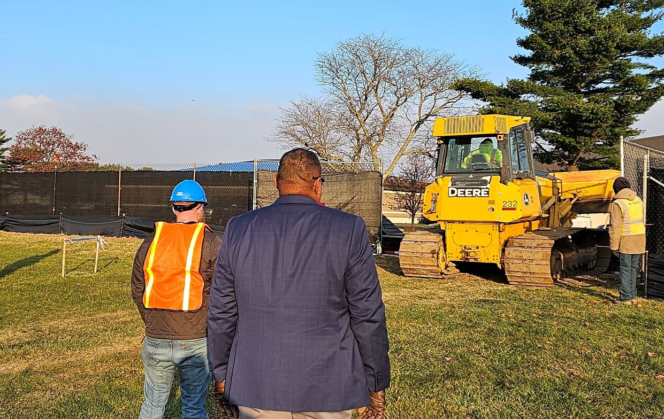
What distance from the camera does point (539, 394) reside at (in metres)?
5.20

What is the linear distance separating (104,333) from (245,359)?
212 inches

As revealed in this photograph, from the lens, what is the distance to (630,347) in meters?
6.76

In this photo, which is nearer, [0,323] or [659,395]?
[659,395]

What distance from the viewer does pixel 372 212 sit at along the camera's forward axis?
16.5 meters

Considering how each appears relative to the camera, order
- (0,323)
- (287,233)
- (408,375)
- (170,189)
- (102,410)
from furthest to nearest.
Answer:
(170,189), (0,323), (408,375), (102,410), (287,233)

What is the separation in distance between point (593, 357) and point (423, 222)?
2843 cm

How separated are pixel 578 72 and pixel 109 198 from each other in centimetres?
1858

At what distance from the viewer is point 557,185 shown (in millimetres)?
13591

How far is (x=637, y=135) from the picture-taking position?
23.7m

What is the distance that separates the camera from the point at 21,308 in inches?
344

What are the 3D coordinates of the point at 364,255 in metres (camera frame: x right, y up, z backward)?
(0.14, -0.20, -2.53)

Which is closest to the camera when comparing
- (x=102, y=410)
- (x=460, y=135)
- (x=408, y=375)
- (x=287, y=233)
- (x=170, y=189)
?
(x=287, y=233)

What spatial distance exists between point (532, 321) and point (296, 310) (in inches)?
249

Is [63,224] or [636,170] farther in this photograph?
[63,224]

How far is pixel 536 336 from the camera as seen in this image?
7.22 metres

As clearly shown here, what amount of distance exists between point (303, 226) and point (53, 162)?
42695 mm

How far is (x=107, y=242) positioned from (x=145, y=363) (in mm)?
14862

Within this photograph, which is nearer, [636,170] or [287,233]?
[287,233]

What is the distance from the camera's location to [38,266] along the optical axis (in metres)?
12.9

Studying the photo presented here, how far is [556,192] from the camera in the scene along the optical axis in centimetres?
1345

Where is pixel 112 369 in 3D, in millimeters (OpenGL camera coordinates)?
(-2199, -1601, -5820)

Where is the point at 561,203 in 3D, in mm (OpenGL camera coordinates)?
(5271, 141, -13755)
